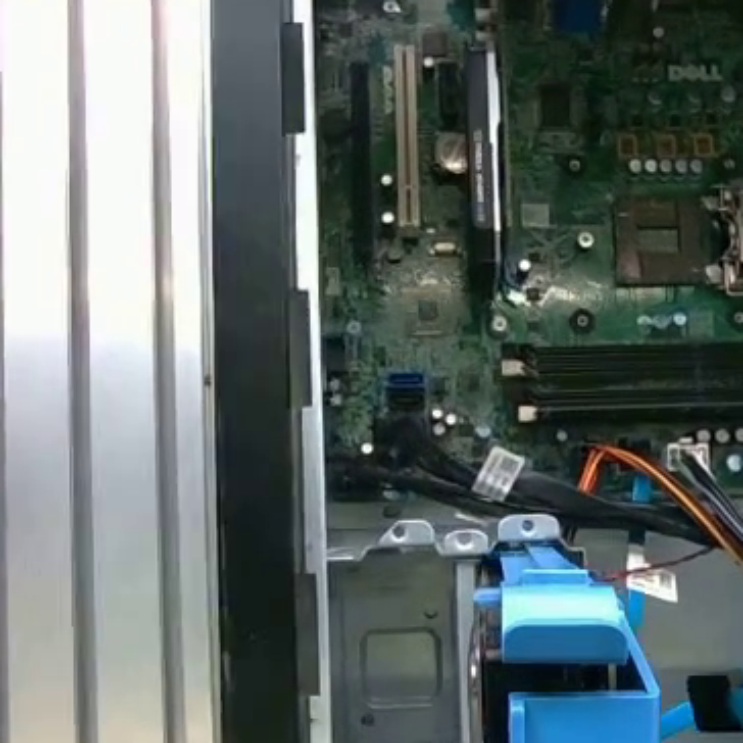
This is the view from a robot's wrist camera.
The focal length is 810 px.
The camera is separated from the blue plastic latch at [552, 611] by five inches.
